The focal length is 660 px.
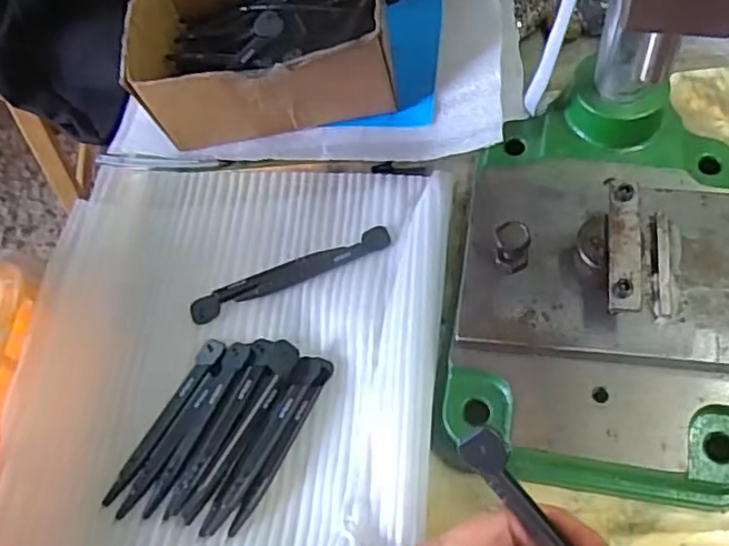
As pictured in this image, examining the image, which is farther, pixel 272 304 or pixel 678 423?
pixel 272 304

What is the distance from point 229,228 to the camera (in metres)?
0.437

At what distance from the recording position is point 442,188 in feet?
1.344

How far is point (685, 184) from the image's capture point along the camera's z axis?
34.8 centimetres

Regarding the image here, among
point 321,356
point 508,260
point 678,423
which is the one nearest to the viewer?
point 678,423

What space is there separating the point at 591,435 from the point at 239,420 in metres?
0.184

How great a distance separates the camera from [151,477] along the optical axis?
1.215ft

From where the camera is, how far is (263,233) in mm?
433

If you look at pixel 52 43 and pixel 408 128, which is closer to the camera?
pixel 408 128

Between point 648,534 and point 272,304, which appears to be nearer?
point 648,534

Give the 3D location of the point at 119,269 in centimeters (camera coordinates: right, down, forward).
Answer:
(-14.5, -0.3, 42.1)

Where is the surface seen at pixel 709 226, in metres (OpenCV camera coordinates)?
(0.184, -0.024, 0.328)

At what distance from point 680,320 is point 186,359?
0.274m

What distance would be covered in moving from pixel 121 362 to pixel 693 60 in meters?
0.419

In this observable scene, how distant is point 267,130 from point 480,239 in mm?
178

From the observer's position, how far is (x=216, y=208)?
44.7cm

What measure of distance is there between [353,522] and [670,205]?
23.2 centimetres

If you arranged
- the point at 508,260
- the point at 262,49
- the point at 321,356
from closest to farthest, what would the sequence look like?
the point at 508,260 → the point at 321,356 → the point at 262,49

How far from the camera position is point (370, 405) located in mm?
357

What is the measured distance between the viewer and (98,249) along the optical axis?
427mm

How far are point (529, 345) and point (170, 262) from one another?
0.752 feet

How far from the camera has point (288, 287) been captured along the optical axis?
409 millimetres

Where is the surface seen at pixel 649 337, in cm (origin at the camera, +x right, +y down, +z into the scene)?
(14.0, 3.2, 30.8)
